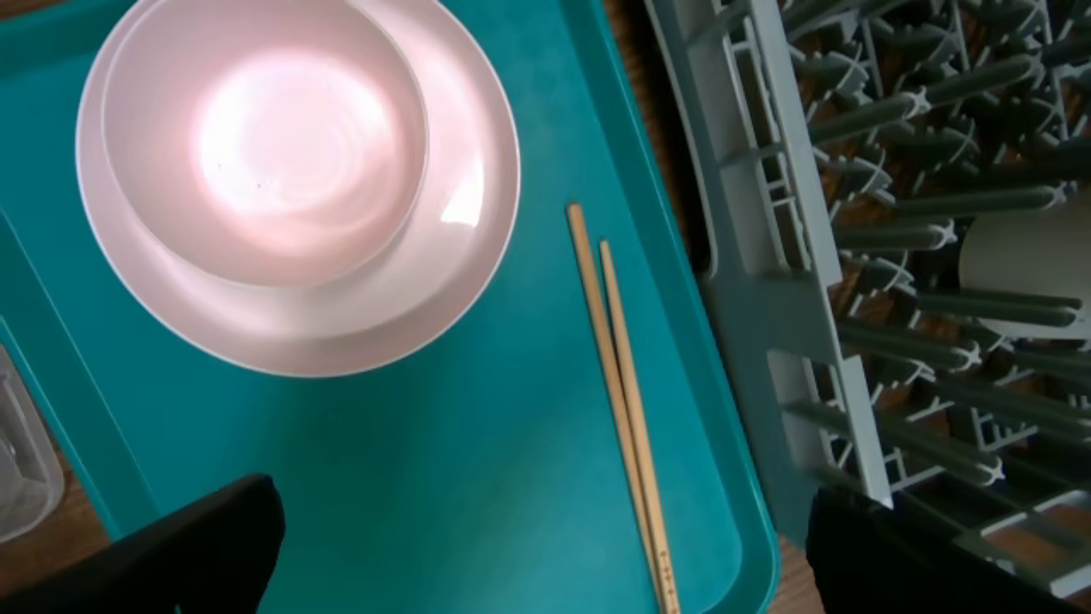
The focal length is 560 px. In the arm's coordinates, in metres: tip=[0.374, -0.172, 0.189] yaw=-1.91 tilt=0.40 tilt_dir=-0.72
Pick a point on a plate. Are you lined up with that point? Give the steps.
Plate: pixel (334, 330)
Going straight down, the gripper lands at: (486, 342)
Offset right in the image ≈ -0.073 m
Offset up in the image ≈ 0.008 m
Image right, in the arm's axes = (cos(yaw), sin(yaw)) = (cos(-1.91), sin(-1.91)) = (-0.333, -0.943)
Image up, in the arm's axes = (-sin(yaw), cos(yaw)) = (0.943, -0.333)
Move = offset right × image right + offset up × image up = -0.073 × (-0.333, -0.943) + 0.008 × (0.943, -0.333) = (0.032, 0.066) m
Target = tip + move = (0.374, -0.172) + (0.032, 0.066) = (0.406, -0.106) m
Length of the move = √(0.032² + 0.066²) = 0.073 m
Lined up (within 0.02 m)? 0.073 ≥ 0.02, so no
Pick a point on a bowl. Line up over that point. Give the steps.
Bowl: pixel (266, 120)
Going straight down, the gripper lands at: (486, 342)
Offset right in the image ≈ -0.101 m
Offset up in the image ≈ 0.105 m
Image right, in the arm's axes = (cos(yaw), sin(yaw)) = (cos(-1.91), sin(-1.91)) = (-0.333, -0.943)
Image up, in the arm's axes = (-sin(yaw), cos(yaw)) = (0.943, -0.333)
Move = offset right × image right + offset up × image up = -0.101 × (-0.333, -0.943) + 0.105 × (0.943, -0.333) = (0.133, 0.060) m
Target = tip + move = (0.374, -0.172) + (0.133, 0.060) = (0.507, -0.112) m
Length of the move = √(0.133² + 0.060²) = 0.146 m
Lined up already (within 0.02 m)? 0.146 ≥ 0.02, so no
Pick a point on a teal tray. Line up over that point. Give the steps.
Teal tray: pixel (440, 459)
Going straight down, the gripper lands at: (486, 342)
Offset right in the image ≈ -0.024 m
Offset up in the image ≈ -0.061 m
Image right, in the arm's axes = (cos(yaw), sin(yaw)) = (cos(-1.91), sin(-1.91)) = (-0.333, -0.943)
Image up, in the arm's axes = (-sin(yaw), cos(yaw)) = (0.943, -0.333)
Move = offset right × image right + offset up × image up = -0.024 × (-0.333, -0.943) + (-0.061) × (0.943, -0.333) = (-0.050, 0.043) m
Target = tip + move = (0.374, -0.172) + (-0.050, 0.043) = (0.324, -0.129) m
Length of the move = √((-0.050)² + 0.043²) = 0.066 m
Lined up already (within 0.02 m)? 0.066 ≥ 0.02, so no
